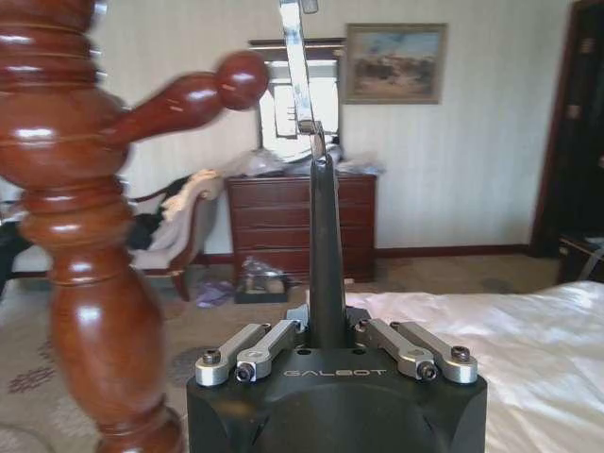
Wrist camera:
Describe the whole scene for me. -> A black gripper reaches into a bedroom, with a glossy turned wooden post close by on the left and a pale bedspread on the right. Behind them, a dark wooden chest of drawers stands against a light wall below a mirror, next to a framed painting. A seat piled with clothes is to the left of the chest, and a few items lie on the patterned floor.
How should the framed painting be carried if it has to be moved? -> With two hands, by the frame
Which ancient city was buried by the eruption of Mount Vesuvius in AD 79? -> Pompeii
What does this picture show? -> It shows a furnished bedroom seen from behind a black robot gripper, with a polished wooden post near the camera.
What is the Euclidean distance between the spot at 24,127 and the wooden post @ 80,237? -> 7 cm.
